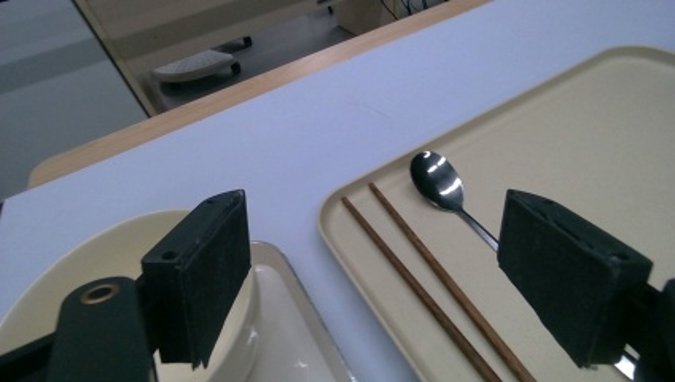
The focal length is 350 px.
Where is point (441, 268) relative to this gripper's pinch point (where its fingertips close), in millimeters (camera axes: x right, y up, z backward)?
(55, -41, -102)

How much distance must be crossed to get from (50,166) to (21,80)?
96.4 cm

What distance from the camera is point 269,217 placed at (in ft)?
0.905

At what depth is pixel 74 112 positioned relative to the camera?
1.179 meters

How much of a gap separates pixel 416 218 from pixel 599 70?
0.875ft

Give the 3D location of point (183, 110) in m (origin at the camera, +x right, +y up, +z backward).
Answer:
(-0.204, 0.106, -0.454)

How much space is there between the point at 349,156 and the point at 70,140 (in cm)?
134.0

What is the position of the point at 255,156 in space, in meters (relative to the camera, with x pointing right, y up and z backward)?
(-0.080, 0.033, -0.333)

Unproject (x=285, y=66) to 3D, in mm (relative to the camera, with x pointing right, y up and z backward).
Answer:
(-77, 184, -506)

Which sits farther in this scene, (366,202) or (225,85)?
(225,85)

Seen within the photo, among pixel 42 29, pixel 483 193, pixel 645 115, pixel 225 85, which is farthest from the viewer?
pixel 225 85

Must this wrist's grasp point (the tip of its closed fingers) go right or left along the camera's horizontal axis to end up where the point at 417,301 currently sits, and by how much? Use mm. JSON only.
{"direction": "right", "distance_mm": 38}

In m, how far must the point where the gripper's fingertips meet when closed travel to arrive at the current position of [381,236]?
0.134

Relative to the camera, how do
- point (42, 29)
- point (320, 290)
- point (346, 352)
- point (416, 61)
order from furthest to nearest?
point (42, 29)
point (416, 61)
point (320, 290)
point (346, 352)

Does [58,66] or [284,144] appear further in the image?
[58,66]

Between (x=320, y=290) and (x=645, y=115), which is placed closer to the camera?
(x=320, y=290)

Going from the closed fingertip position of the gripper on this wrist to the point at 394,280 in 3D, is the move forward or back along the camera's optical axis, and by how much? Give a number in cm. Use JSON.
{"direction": "forward", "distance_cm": 10.5}

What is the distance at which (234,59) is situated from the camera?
5.913 feet

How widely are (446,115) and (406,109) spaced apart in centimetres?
4.0

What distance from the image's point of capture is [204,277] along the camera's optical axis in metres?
0.073

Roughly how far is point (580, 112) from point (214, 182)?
33.5 centimetres

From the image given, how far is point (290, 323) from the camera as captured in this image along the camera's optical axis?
0.685ft

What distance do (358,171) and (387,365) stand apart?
6.21 inches

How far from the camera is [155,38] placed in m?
1.221

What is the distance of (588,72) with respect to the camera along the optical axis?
345 mm

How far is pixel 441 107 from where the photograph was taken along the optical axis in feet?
1.128

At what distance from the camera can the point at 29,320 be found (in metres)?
0.168
